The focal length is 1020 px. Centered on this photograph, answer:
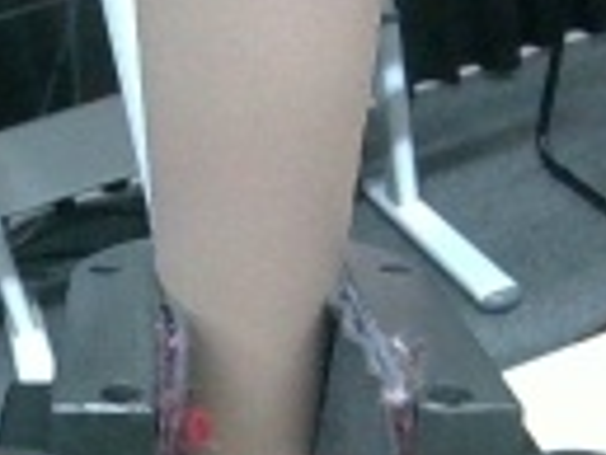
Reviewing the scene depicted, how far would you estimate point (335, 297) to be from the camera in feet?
0.308

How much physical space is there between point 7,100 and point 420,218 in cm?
77.0

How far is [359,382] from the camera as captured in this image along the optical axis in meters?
0.087

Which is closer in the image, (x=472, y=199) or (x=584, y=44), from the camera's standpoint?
(x=472, y=199)

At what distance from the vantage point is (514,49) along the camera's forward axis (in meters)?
2.448

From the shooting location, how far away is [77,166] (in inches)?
65.25

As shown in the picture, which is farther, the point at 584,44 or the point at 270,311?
the point at 584,44

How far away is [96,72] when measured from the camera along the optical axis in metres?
1.811

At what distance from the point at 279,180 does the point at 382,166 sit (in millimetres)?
1962

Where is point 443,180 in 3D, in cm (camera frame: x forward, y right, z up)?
(209.8, 26.8, 9.0)

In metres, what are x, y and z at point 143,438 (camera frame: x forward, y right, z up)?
(0.076, -0.012, -0.016)

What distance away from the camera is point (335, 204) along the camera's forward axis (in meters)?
0.087

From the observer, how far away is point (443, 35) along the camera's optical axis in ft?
7.755

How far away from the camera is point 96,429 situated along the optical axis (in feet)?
0.247

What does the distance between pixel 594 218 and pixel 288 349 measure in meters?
1.874

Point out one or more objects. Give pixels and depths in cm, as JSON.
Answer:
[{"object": "post", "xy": [256, 86], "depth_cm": 7.6}]

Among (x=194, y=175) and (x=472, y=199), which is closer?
(x=194, y=175)

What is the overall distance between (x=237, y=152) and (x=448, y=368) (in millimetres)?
24
